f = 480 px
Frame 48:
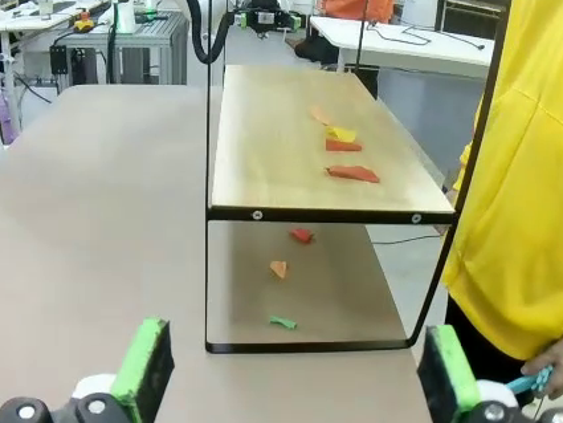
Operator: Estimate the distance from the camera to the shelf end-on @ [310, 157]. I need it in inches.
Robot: Around 16.2 inches.
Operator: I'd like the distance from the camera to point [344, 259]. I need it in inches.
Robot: Approximately 21.6 inches.
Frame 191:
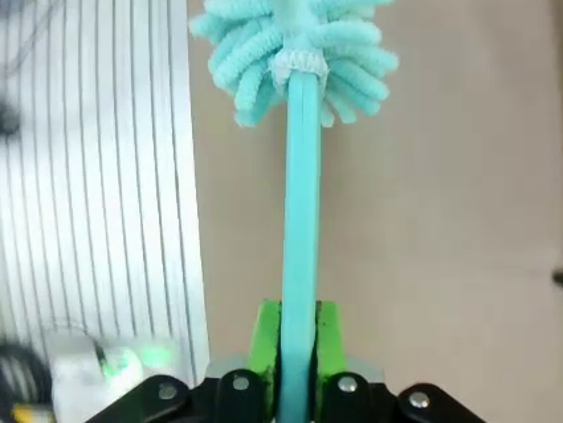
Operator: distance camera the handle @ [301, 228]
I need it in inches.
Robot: Somewhere near 5.6 inches.
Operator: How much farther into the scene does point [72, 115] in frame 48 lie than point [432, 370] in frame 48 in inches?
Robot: Depth difference is 36.0 inches.
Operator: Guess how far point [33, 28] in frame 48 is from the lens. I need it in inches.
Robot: About 77.4 inches from the camera.
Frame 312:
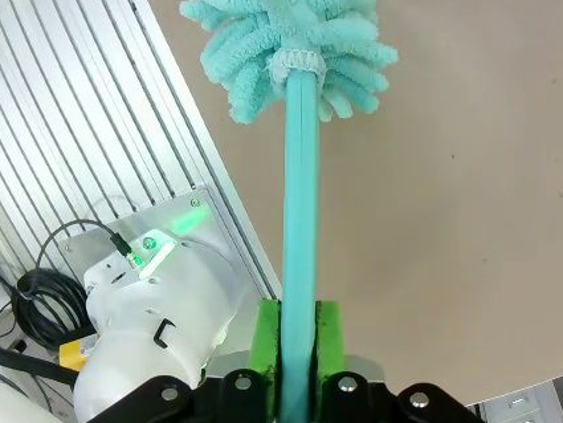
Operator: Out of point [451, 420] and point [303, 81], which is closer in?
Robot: The closer one is point [451, 420].
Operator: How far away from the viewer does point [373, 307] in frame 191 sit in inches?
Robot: Looks like 19.7 inches.
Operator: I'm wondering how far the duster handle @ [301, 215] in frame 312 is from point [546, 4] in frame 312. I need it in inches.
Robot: Roughly 11.0 inches in a straight line.
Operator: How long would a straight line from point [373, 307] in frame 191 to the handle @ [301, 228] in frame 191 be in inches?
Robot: I get 15.0 inches.
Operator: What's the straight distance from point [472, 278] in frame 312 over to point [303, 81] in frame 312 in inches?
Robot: 12.4 inches
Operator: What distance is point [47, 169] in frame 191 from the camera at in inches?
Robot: I'd estimate 26.2 inches.
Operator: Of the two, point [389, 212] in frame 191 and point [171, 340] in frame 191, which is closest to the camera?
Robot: Point [389, 212] in frame 191, it seems.
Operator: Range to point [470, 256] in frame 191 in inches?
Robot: I'd say 18.5 inches.
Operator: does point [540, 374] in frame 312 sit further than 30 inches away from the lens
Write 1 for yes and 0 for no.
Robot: 0
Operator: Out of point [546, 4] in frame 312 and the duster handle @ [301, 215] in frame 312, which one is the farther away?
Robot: Looks like point [546, 4] in frame 312.
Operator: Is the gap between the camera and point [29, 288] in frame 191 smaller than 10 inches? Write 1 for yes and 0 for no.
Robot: 0
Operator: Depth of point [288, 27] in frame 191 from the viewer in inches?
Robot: It's 5.7 inches away.
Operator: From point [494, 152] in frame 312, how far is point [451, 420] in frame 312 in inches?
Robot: Best guess: 11.5 inches.
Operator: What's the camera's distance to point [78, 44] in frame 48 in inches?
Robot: 79.5 inches.
